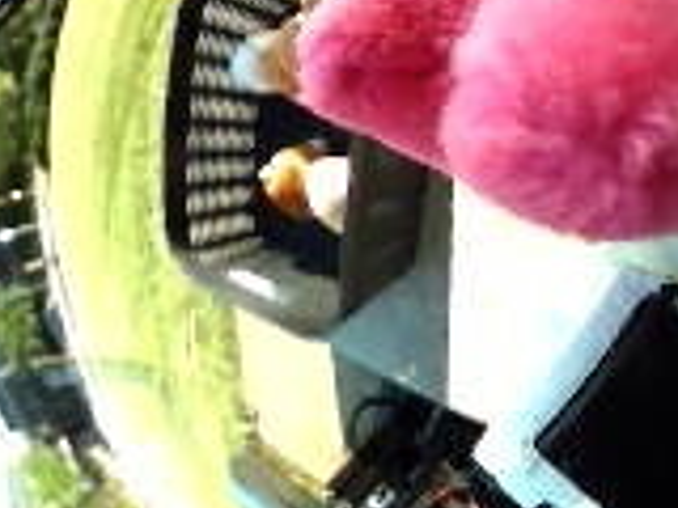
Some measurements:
Operator: Give the depth of pixel 264,400 relative to the camera.
Robot: Its depth is about 179.8 centimetres.
Operator: So how far away from us is the dark slatted basket located at 235,120 in this picture?
Robot: It's about 43.2 centimetres away.
Operator: From the camera, how far is pixel 404,175?
Robot: It's about 27.6 centimetres away.
Operator: Please report the distance between the lens and pixel 451,336.
Robot: Estimated at 34.6 centimetres.
Operator: Pixel 239,421 is how far from the camera?
Robot: It's roughly 213.7 centimetres from the lens.
Operator: What is the distance between pixel 252,251 and the dark slatted basket located at 235,120, measured point to point?
Robot: Looks like 18.1 centimetres.
